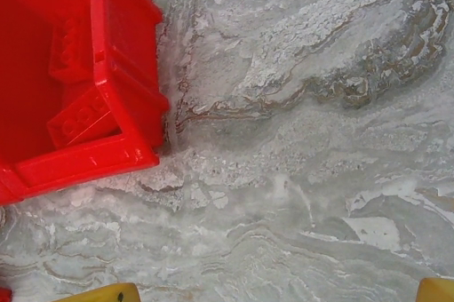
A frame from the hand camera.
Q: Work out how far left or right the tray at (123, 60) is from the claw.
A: Left 100 millimeters.
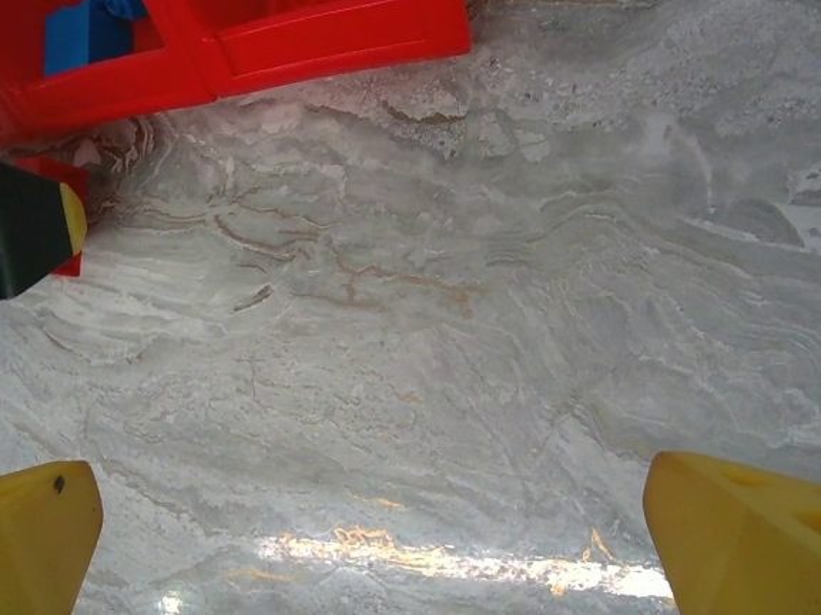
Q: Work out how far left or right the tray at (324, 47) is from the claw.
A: Left 18 millimeters.
